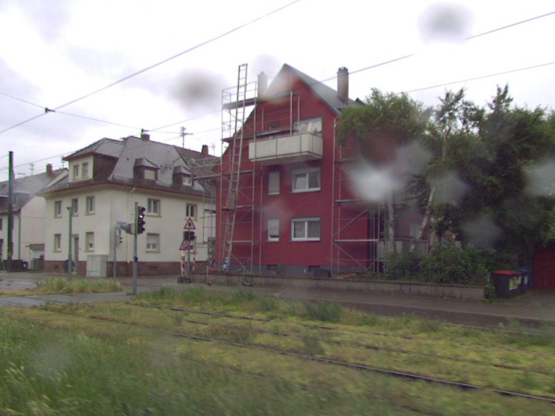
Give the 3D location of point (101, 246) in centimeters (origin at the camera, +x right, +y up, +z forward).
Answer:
(-1315, -283, 3852)

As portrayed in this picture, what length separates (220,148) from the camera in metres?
31.3

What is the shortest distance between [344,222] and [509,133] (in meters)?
9.11

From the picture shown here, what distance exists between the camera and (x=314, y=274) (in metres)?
27.9

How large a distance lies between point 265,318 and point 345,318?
7.85 feet

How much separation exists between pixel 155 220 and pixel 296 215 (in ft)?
54.1

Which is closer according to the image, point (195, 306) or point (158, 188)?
point (195, 306)

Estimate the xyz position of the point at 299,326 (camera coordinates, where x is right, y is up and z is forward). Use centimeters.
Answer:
(54, -276, 1206)

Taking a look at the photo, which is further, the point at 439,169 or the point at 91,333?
the point at 439,169

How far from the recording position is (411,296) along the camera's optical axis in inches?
816

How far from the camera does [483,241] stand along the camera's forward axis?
2071 centimetres

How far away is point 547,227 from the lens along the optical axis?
2040 cm

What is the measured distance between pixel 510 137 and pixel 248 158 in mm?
14696

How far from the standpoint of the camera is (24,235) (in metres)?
56.8

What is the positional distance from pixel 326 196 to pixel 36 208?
42.3m

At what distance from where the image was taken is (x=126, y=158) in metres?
42.9

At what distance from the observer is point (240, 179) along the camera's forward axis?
3154cm

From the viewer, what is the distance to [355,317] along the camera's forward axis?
12.2 metres

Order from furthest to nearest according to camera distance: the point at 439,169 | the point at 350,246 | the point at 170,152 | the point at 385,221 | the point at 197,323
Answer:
the point at 170,152 > the point at 350,246 > the point at 385,221 > the point at 439,169 > the point at 197,323

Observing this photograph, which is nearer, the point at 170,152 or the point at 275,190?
the point at 275,190

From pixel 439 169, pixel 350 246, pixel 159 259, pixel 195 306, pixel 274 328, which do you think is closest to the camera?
pixel 274 328

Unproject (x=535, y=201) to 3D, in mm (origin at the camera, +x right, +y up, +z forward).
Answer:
(10487, 260, 20483)

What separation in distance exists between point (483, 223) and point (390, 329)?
11597mm
